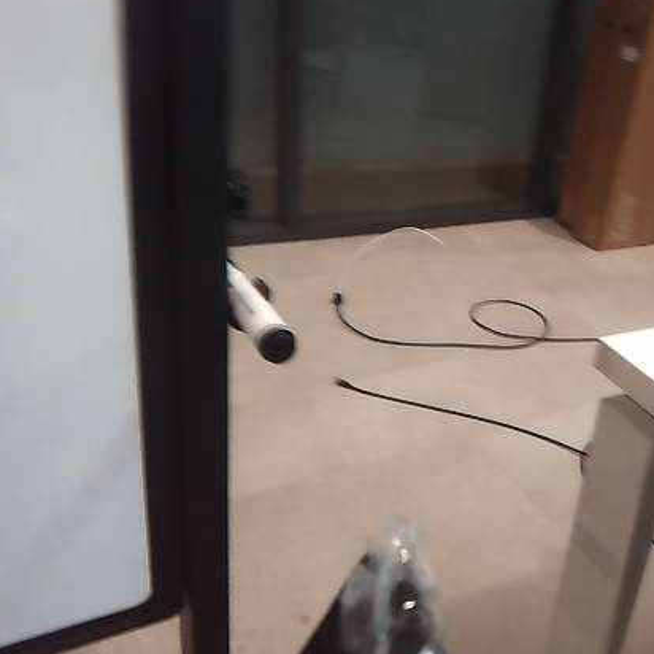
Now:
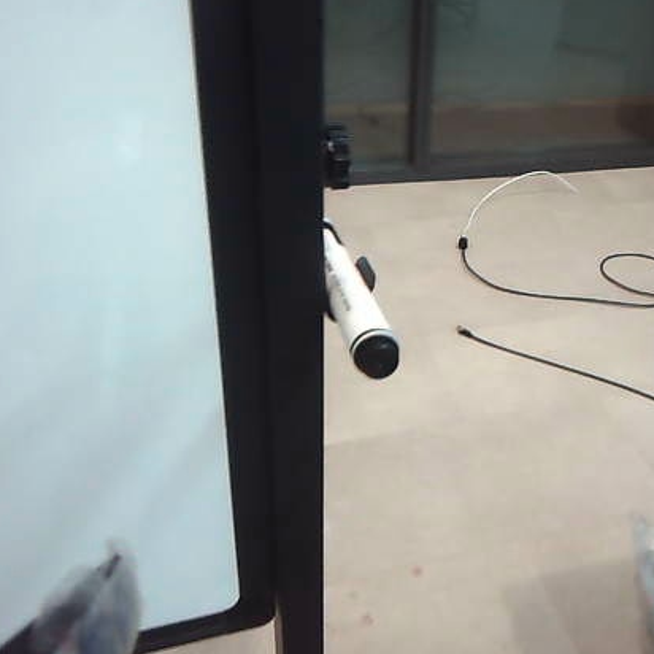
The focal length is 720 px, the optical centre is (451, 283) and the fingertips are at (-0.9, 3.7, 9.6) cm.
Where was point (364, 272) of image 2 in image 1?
[261, 289]
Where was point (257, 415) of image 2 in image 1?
[170, 413]
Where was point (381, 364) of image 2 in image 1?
[281, 350]
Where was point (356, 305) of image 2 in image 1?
[257, 310]
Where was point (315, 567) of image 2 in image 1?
[221, 574]
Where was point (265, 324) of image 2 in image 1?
[178, 331]
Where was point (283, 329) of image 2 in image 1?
[193, 335]
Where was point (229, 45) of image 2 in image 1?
[155, 104]
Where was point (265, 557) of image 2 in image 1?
[175, 550]
